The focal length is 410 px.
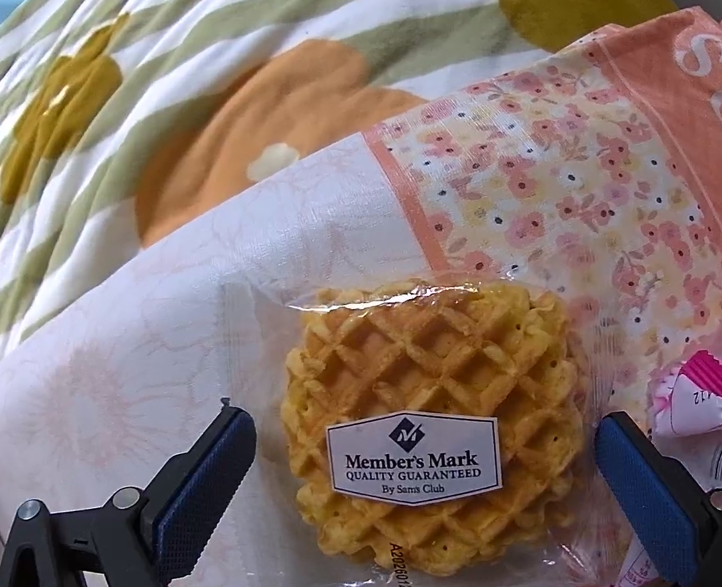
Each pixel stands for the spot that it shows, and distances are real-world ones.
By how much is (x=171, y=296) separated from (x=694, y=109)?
20.8 cm

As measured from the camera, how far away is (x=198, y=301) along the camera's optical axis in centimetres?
12.3

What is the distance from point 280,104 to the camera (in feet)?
1.117

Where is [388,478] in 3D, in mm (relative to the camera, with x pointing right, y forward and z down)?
(5, 82, 40)

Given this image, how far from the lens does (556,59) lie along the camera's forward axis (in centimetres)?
12.8

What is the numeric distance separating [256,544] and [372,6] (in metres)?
0.446

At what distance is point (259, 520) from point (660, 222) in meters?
0.159

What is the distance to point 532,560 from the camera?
9.2 cm

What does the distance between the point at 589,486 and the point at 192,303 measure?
0.131 meters

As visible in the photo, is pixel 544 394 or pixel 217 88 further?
pixel 217 88

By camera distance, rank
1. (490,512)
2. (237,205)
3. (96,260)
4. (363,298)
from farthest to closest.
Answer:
(96,260) → (237,205) → (363,298) → (490,512)

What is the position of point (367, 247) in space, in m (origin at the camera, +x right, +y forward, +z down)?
(0.002, 0.118, -0.013)

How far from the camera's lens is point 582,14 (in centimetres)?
31.4

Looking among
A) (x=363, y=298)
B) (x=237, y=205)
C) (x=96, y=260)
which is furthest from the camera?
(x=96, y=260)

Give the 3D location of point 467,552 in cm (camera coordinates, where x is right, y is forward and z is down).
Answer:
(2.2, 7.8, 6.0)

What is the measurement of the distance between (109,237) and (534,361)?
1.226ft

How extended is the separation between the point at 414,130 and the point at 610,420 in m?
0.108

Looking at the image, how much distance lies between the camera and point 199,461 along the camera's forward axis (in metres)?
0.082

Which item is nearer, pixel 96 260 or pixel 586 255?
pixel 586 255

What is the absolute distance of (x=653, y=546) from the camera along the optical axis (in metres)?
0.056

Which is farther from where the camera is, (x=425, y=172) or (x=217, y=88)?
(x=217, y=88)

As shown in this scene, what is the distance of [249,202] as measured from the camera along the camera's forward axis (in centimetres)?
13.6

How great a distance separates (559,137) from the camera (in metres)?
0.118
